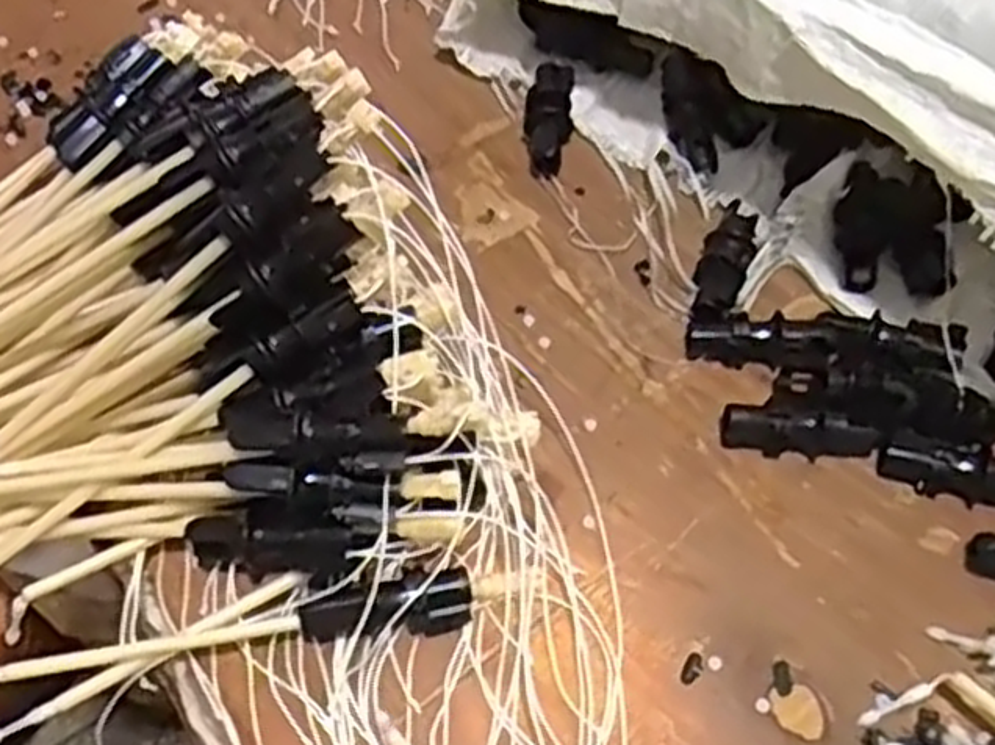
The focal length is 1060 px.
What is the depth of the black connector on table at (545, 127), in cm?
56.1
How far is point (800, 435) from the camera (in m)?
0.453
